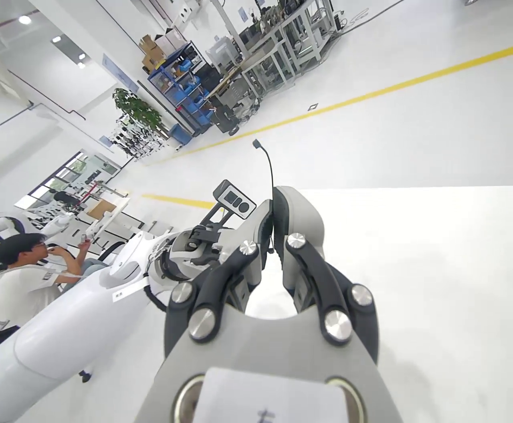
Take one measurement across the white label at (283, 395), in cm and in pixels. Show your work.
Real span ≈ 3.5 cm
Edge pixels: (200, 395), (343, 395)
Span in pixels = 343 − 200 = 143 px
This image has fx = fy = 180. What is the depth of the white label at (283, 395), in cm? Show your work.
Distance = focal length × real span / span in pixels = 180 × 3.5 / 143 = 4.4 cm
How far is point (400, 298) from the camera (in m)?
0.286
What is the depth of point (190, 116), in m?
4.774
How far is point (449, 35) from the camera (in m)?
1.725
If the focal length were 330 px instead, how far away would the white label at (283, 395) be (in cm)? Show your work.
Distance = focal length × real span / span in pixels = 330 × 3.5 / 143 = 8.1 cm
